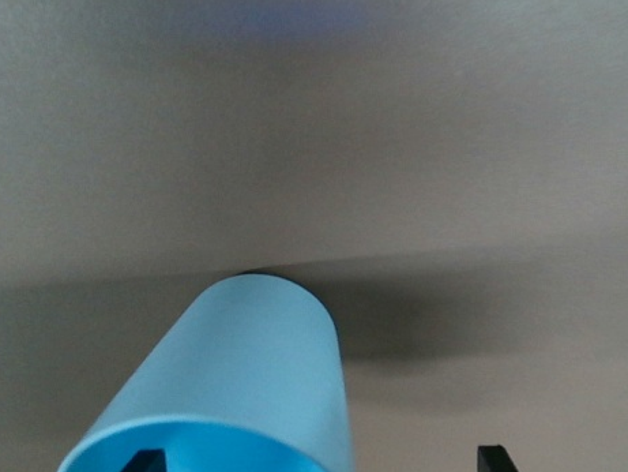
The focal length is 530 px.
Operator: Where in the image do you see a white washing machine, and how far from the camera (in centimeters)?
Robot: I can't find the white washing machine in this picture.
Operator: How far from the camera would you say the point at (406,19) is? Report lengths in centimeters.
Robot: Somewhere near 15.2 centimeters.
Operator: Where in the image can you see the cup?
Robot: (248,356)
